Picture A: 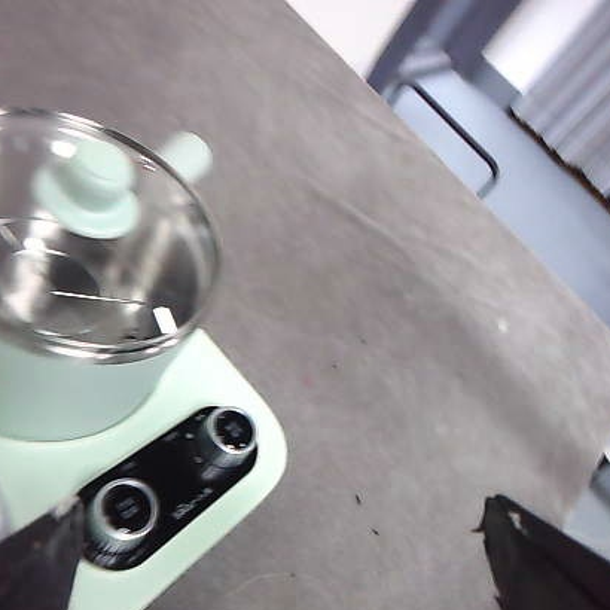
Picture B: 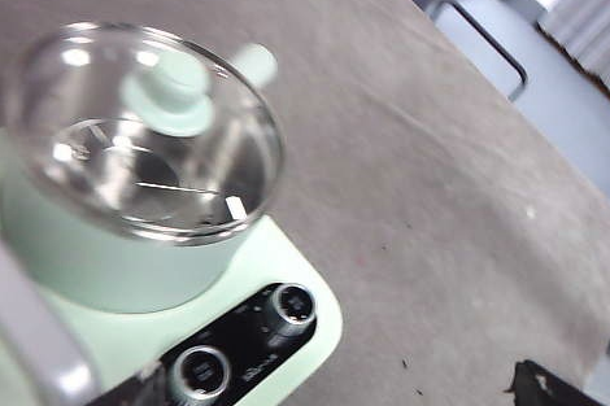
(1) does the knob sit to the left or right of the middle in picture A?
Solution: Left.
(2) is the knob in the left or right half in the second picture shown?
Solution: Left.
